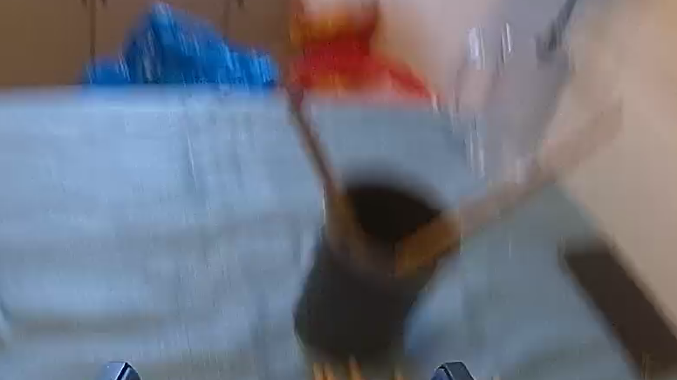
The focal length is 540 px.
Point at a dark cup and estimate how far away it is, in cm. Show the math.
Location: (352, 310)
Opposite edges: (342, 357), (399, 185)
Size in pixels = √((399 − 342)² + (357 − 185)²) = 181 px
Real size ≈ 11.2 cm
Distance = focal length × real size / size in pixels = 540 × 11.2 / 181 = 33.4 cm
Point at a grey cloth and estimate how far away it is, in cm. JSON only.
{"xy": [41, 239], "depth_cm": 37.2}
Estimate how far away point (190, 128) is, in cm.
51.6
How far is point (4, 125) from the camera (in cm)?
47.2
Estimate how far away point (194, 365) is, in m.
0.317
